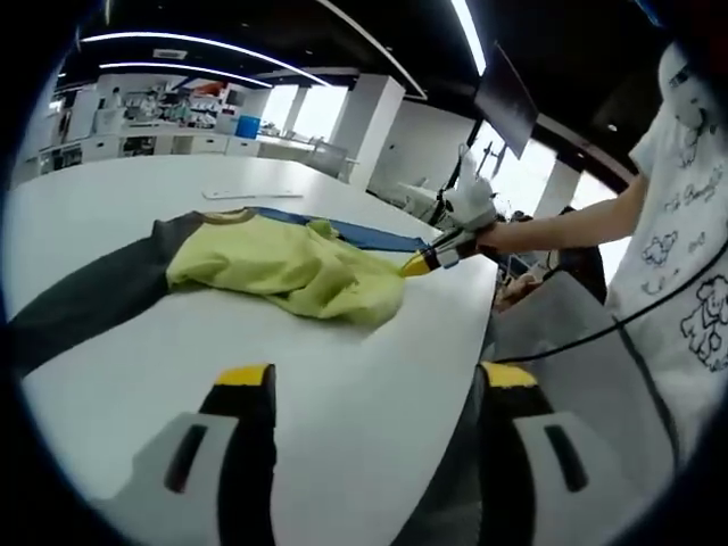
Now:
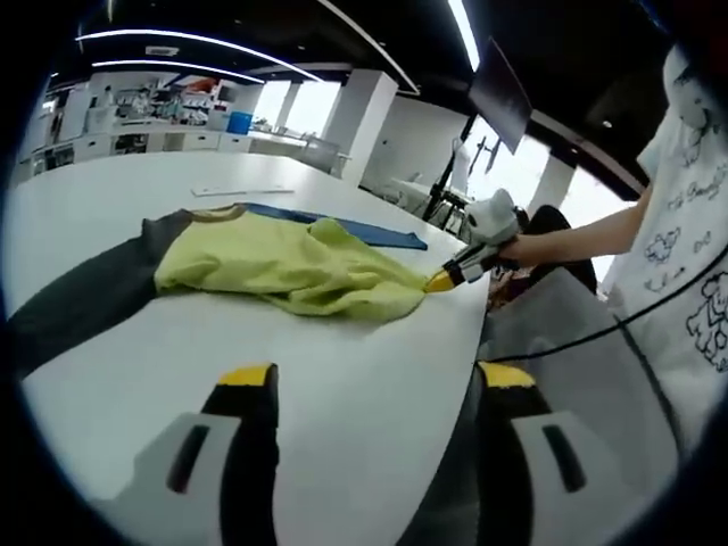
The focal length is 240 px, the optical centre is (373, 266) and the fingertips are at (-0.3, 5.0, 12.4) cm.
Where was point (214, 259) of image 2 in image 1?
[223, 259]
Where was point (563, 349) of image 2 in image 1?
[564, 350]
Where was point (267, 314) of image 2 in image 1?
[271, 313]
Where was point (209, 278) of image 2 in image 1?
[219, 276]
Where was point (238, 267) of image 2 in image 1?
[246, 268]
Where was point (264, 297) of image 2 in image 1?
[267, 297]
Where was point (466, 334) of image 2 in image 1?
[467, 337]
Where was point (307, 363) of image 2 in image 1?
[305, 365]
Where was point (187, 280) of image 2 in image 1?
[198, 276]
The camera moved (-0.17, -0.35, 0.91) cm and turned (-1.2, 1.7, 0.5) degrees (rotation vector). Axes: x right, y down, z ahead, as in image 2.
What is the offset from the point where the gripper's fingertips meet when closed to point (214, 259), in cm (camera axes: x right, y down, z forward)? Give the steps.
Same point in image 1: (223, 259)
Lens distortion: too large to triangulate
Depth: about 21.0 cm
Right of the camera: about -16.5 cm
Down from the camera: about -0.6 cm
Offset = (right, down, depth) - fingertips = (-16.5, -0.6, 21.0) - (-0.3, 5.0, 12.4) = (-16.2, -5.6, 8.6) cm
Between the fingers? no
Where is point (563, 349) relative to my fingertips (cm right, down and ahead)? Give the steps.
Same point in image 1: (564, 350)
Lens distortion: too large to triangulate
Depth: about 20.2 cm
Right of the camera: about 22.3 cm
Down from the camera: about 9.8 cm
Offset = (right, down, depth) - fingertips = (22.3, 9.8, 20.2) - (-0.3, 5.0, 12.4) = (22.6, 4.8, 7.8) cm
Between the fingers? no
